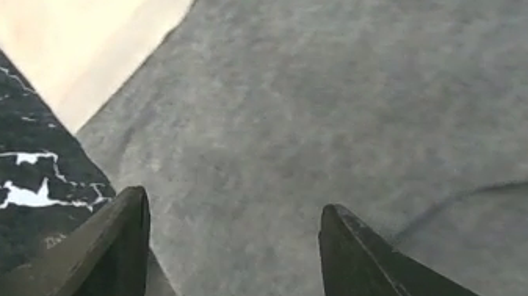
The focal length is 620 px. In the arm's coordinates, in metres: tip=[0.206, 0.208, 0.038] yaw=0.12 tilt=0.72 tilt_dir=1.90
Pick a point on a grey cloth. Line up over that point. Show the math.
Grey cloth: pixel (481, 5)
Where the gripper would land: (246, 188)
Gap right in the image ≈ 0.062 m
Gap up in the image ≈ 0.051 m
Image right, in the arm's axes = (cos(yaw), sin(yaw)) = (cos(0.12), sin(0.12)) = (0.993, 0.120)
Image up, in the arm's axes = (-sin(yaw), cos(yaw)) = (-0.120, 0.993)
Move = gap right · image right + gap up · image up = 0.062 · (0.993, 0.120) + 0.051 · (-0.120, 0.993) = (0.055, 0.058) m
Goal = tip + move = (0.206, 0.208) + (0.055, 0.058) = (0.261, 0.266) m
Distance to move = √(0.055² + 0.058²) = 0.080 m
Lined up before the move (within 0.02 m)? 0.080 ≥ 0.02, so no
